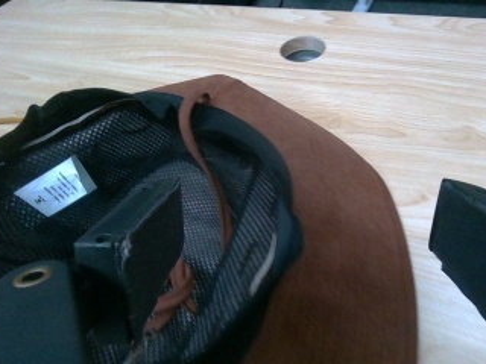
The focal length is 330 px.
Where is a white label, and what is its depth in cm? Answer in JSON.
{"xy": [55, 187], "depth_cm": 21.9}
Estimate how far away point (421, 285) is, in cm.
20.0
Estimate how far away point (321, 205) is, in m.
0.219
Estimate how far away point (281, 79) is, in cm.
34.0
